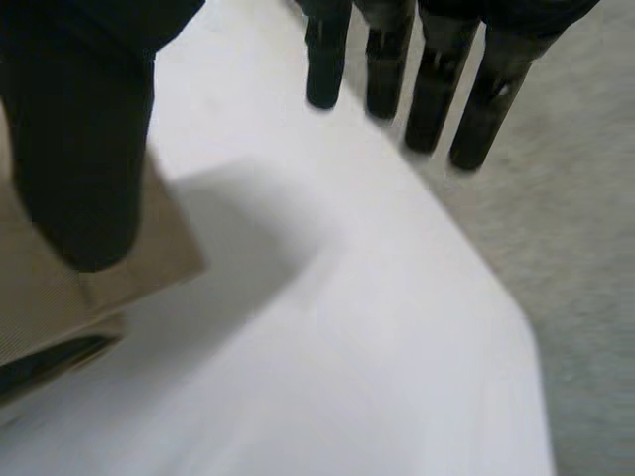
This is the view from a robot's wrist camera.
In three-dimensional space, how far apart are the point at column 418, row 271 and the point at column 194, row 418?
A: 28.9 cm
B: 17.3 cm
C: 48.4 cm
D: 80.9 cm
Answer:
A
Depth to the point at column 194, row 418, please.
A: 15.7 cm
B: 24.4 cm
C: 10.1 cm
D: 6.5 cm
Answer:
A
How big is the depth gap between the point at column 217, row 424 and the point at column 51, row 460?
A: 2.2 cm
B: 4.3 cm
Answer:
B
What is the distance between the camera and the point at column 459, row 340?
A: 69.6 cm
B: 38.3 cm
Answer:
B
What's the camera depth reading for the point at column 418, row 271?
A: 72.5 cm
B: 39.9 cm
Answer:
B
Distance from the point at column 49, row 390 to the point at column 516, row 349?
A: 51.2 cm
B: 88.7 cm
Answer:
A
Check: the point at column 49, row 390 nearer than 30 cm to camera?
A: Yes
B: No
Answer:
A
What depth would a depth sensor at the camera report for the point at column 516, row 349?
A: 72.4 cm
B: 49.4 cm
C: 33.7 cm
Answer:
B
